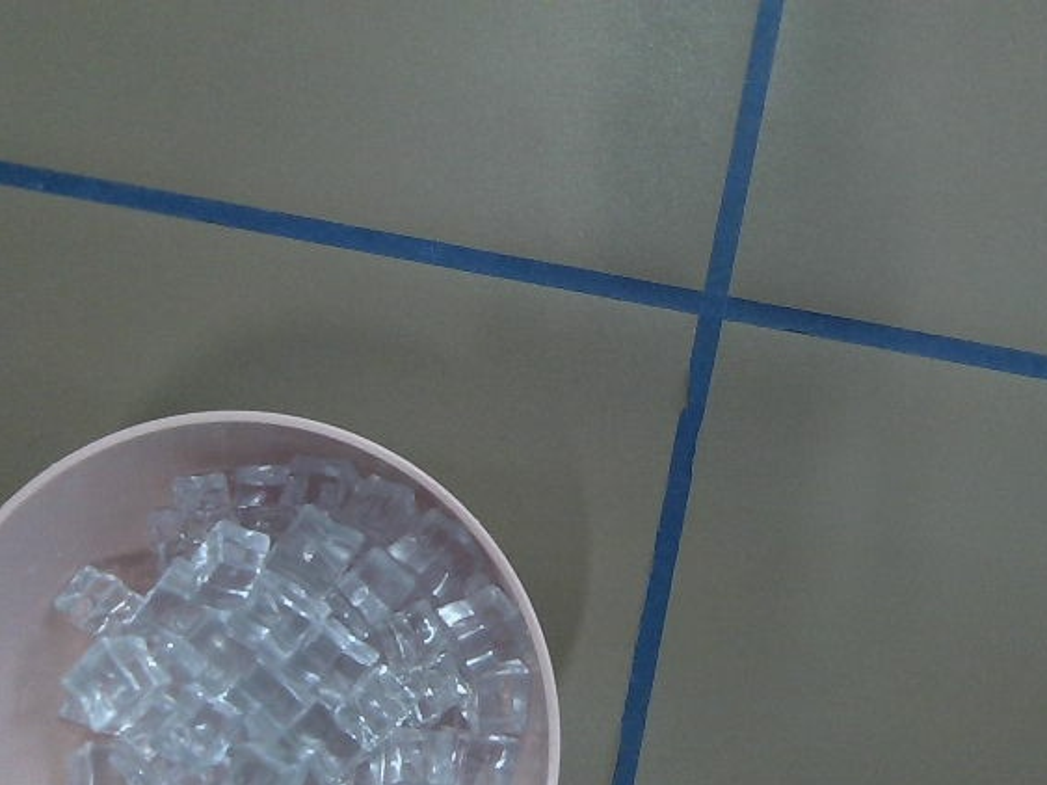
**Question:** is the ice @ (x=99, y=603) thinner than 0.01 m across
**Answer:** No

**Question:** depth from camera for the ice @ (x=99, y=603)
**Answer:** Approx. 0.309 m

